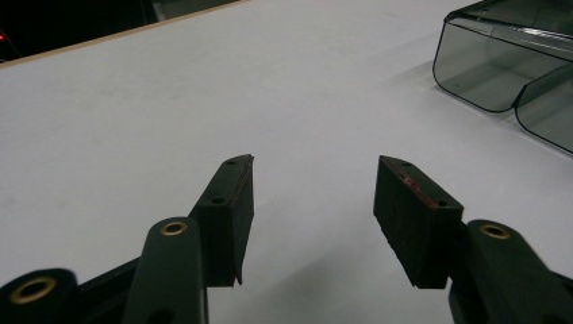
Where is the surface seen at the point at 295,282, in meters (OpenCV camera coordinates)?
(0.004, 0.051, 0.122)

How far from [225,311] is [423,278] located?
0.257 feet

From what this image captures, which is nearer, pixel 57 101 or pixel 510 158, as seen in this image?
pixel 510 158

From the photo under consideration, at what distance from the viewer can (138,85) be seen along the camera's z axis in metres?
0.252

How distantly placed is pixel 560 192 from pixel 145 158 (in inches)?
9.01

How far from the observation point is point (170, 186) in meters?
0.166

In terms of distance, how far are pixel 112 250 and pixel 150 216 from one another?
0.023 meters

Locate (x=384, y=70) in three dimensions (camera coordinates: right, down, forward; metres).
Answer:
(0.082, -0.075, 0.241)

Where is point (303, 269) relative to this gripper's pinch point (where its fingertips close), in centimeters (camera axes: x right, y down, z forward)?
(-0.3, 4.0, 1.4)

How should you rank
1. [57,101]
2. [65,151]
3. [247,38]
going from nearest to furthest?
[65,151] < [57,101] < [247,38]

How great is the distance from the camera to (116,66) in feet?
0.929

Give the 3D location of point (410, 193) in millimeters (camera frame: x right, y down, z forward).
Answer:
(34, 9, 80)

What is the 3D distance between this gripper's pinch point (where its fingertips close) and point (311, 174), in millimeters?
53

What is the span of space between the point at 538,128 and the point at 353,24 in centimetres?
20.6

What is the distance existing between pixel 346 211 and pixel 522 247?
0.286 feet

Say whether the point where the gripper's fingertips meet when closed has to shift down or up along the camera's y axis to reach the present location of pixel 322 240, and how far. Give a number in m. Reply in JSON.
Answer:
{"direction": "down", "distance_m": 0.030}

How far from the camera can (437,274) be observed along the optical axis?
0.074 m

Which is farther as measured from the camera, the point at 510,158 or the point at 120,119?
the point at 120,119

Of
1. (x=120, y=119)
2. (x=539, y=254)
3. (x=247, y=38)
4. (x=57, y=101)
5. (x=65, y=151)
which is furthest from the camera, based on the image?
(x=247, y=38)

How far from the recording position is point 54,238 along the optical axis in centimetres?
14.6

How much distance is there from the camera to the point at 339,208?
0.147 m

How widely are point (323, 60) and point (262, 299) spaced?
0.688 ft

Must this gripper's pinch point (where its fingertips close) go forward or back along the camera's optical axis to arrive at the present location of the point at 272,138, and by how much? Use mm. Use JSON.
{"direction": "forward", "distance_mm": 77}

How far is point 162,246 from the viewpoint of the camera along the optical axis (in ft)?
0.209

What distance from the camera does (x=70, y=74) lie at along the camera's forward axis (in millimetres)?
277

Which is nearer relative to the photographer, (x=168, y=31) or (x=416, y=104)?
(x=416, y=104)

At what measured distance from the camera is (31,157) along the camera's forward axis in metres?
0.194
